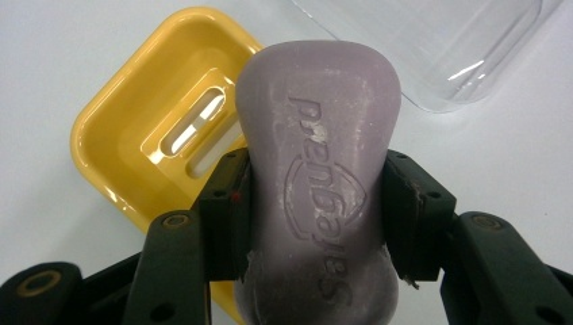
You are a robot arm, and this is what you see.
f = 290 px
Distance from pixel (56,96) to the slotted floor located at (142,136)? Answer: About 6.2 cm
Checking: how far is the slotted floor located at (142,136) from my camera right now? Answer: About 14.6 cm
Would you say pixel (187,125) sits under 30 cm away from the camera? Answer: Yes
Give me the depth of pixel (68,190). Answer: About 16.0 cm
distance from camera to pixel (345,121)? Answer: About 6.8 cm
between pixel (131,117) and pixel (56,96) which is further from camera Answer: Pixel (56,96)
